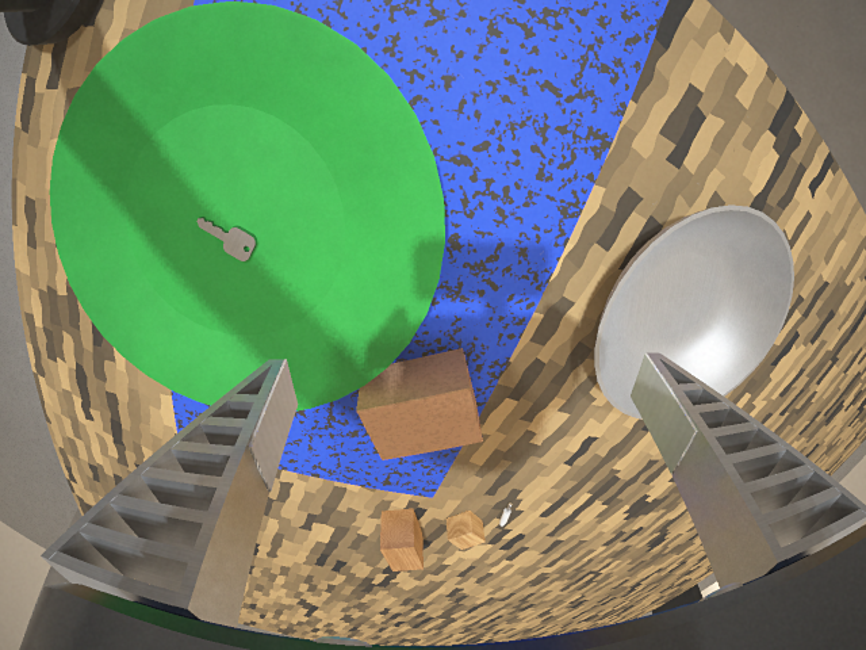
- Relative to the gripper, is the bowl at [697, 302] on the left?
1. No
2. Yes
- 1
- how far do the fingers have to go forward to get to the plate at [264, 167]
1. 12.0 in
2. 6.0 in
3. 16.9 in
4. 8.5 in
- 2
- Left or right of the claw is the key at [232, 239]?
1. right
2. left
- 2
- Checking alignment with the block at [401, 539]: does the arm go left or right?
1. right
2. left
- 2
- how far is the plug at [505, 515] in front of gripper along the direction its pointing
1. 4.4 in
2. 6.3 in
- 2
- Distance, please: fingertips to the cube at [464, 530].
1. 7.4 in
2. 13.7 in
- 2
